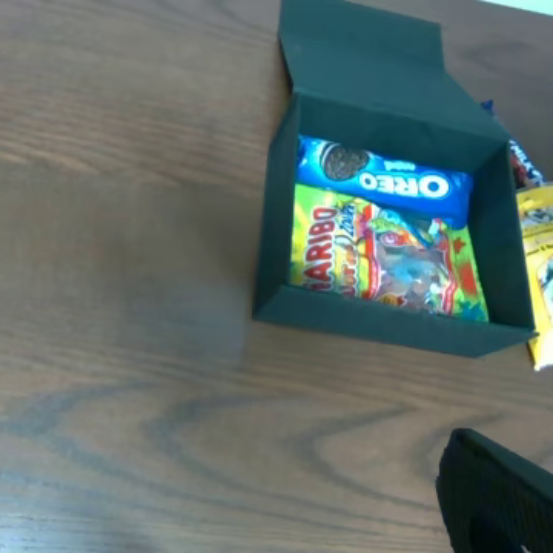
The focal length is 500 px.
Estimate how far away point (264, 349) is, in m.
0.41
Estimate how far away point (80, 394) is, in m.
0.37
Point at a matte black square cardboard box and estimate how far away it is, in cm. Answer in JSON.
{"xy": [378, 99], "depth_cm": 44.6}
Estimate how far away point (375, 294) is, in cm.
41.3
